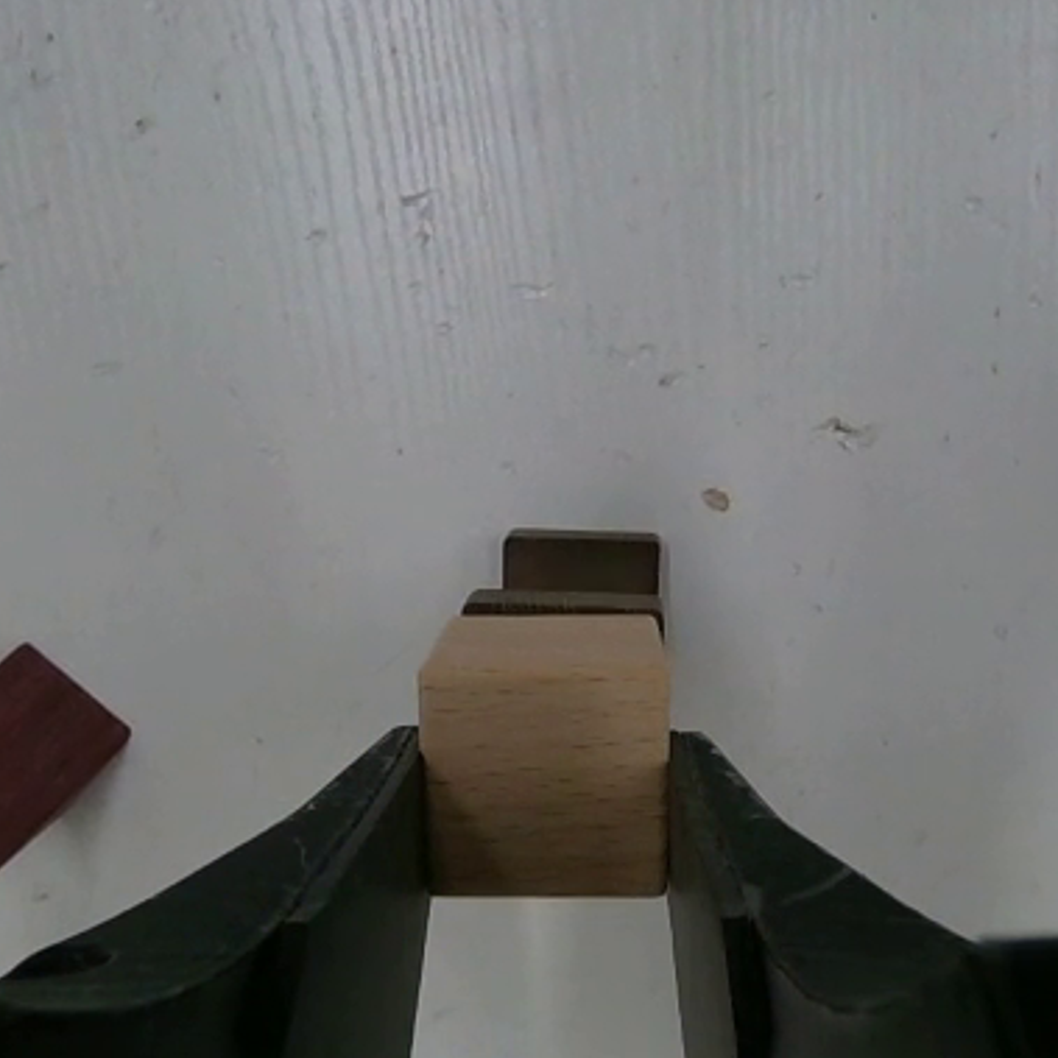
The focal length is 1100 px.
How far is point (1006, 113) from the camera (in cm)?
18.9
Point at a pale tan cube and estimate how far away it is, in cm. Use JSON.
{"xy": [545, 746], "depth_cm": 13.3}
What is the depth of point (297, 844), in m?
0.101
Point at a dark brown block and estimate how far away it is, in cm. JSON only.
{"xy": [582, 556], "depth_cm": 20.6}
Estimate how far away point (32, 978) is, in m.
0.069
